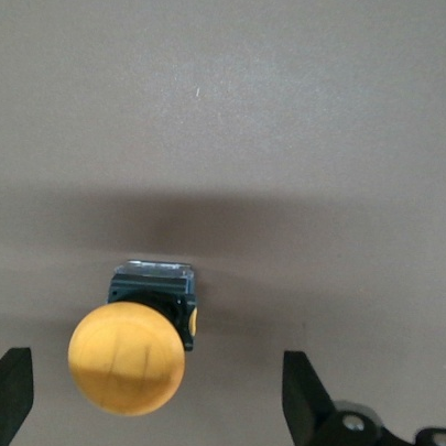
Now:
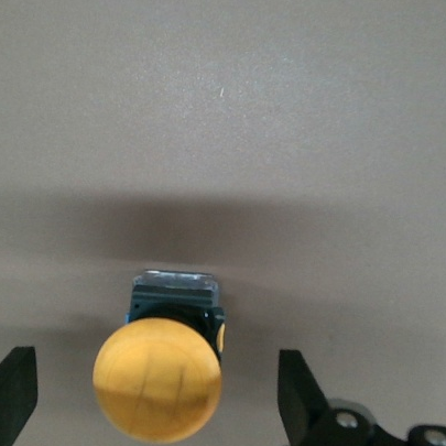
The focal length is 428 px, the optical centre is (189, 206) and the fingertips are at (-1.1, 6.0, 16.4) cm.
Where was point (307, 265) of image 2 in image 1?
[280, 256]
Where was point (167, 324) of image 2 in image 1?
[134, 307]
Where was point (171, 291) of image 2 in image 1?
[147, 279]
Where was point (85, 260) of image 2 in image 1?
[72, 251]
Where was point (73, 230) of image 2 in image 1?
[60, 223]
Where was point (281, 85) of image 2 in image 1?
[254, 84]
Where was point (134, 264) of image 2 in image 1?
[119, 255]
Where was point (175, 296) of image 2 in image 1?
[151, 284]
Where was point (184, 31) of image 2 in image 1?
[161, 34]
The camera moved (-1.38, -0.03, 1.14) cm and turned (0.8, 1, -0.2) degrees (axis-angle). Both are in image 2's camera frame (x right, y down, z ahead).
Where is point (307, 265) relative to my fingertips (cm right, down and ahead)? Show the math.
In image 1: (280, 256)
Lens distortion: small
With the camera's turn undone = (280, 256) rotated by (-0.8, -1, 0.2) degrees = (272, 262)
Shift in x = 272 - 307 = -35 px
Pixels from centre = 272 - 189 = 83 px
Depth = (focal length * move right - pixels from centre * move ahead) / shift = (428 * (-1.38) - 83 * 1.14) / (-35) = (-590.64 - 94.62) / (-35) = -685.26 / (-35) = 19.6 cm
Right of the camera = (x - centre x) * depth / focal length = (307 - 189) * 19.6 / 428 = 5.4 cm
Down from the camera = (y - centre y) * depth / focal length = (265 - 206) * 19.6 / 428 = 2.7 cm
Offset = (right, down, depth) - fingertips = (5.4, 2.7, 19.6) - (-1.1, 6.0, 16.4) = (6.5, -3.3, 3.2) cm
Between the fingers? no
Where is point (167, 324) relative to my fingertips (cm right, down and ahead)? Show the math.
In image 1: (134, 307)
Lens distortion: small
With the camera's turn undone = (134, 307) rotated by (-0.8, -1, 0.2) degrees = (126, 313)
Shift in x = 126 - 167 = -41 px
Pixels from centre = 126 - 189 = -63 px
Depth = (focal length * move right - pixels from centre * move ahead) / shift = (428 * (-1.38) - (-63) * 1.14) / (-41) = (-590.64 - (-71.82)) / (-41) = -518.82 / (-41) = 12.7 cm
Right of the camera = (x - centre x) * depth / focal length = (167 - 189) * 12.7 / 428 = -0.7 cm
Down from the camera = (y - centre y) * depth / focal length = (324 - 206) * 12.7 / 428 = 3.5 cm
Offset = (right, down, depth) - fingertips = (-0.7, 3.5, 12.7) - (-1.1, 6.0, 16.4) = (0.4, -2.5, -3.7) cm
Between the fingers? no
